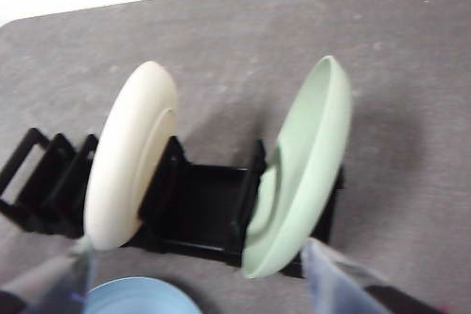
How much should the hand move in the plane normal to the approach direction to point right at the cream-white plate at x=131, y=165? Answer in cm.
left 5.7 cm, then down 5.4 cm
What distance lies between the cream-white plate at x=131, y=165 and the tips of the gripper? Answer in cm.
~23.2 cm
